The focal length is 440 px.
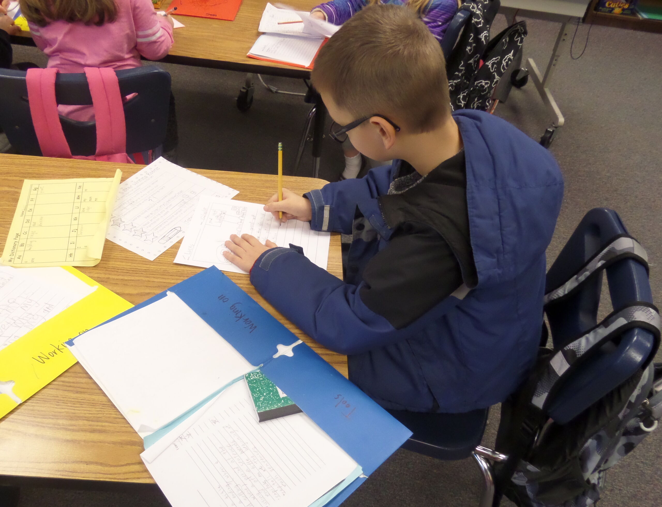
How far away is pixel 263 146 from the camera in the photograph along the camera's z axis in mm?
2482

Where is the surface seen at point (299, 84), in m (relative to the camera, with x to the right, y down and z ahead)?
(-0.21, -1.11, 2.94)

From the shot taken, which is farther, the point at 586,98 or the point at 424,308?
the point at 586,98

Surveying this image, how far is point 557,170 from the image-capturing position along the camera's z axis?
702 millimetres

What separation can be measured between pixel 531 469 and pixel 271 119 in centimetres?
230

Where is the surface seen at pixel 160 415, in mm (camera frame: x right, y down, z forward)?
(-238, 227, 621)

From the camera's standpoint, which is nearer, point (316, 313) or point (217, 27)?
point (316, 313)

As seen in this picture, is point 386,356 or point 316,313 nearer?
point 316,313

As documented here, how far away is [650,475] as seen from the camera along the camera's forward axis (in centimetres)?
140

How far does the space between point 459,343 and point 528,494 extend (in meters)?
0.39

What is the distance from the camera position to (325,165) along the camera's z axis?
2.43m

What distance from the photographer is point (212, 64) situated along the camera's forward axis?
1.55 m

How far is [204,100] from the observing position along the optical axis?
2.73 meters

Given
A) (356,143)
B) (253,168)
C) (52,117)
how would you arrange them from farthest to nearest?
(253,168) → (52,117) → (356,143)

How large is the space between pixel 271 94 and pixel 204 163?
789 mm

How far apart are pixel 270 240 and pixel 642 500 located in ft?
4.55

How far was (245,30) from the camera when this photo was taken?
1681 millimetres

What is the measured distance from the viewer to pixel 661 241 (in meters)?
2.15

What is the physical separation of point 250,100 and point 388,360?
88.1 inches

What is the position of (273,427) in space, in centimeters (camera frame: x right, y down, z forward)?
(-8, 24, 63)

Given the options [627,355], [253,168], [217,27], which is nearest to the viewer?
[627,355]

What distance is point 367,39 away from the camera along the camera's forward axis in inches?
28.1

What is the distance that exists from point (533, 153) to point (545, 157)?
0.03m
